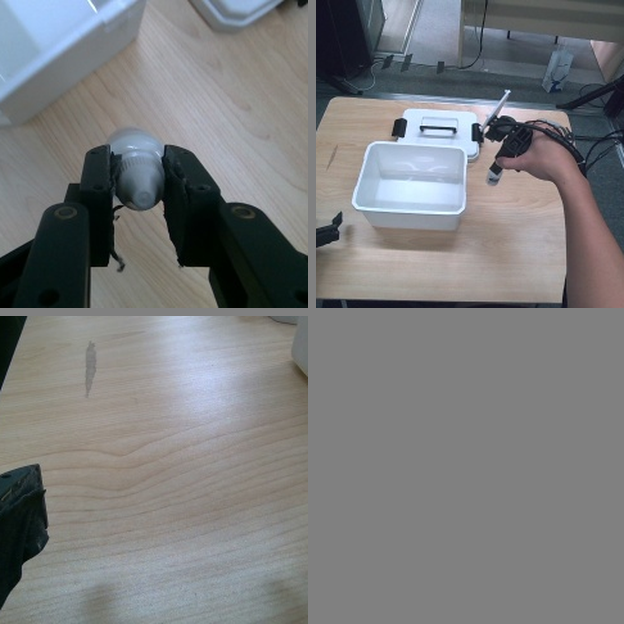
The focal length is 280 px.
Operator: Which is the more distant of point (x=143, y=254) and the small light bulb at (x=136, y=168)?
Robot: Point (x=143, y=254)
Operator: What's the camera's distance to point (x=201, y=50)? Roughly is fine. Don't use digits.
Robot: Twenty-six centimetres
Operator: Find the depth of point (x=97, y=71). Roughly is fine. Don't use digits.
Robot: Twenty-five centimetres
Operator: How long would a straight line from point (x=97, y=71) to the small light bulb at (x=136, y=168) be? Roughly is fine. Don't use digits.
Robot: Eighteen centimetres
Operator: What's the camera depth reading for point (x=188, y=255)? Roughly is fine. Don't use digits.
Robot: Eight centimetres
Operator: need distance point (x=188, y=255) to point (x=128, y=254)
Roughly is fine. Don't use digits.
Robot: Twenty-one centimetres
Operator: Does the camera see point (x=128, y=254) from a shorter distance than point (x=97, y=167)?
Robot: No
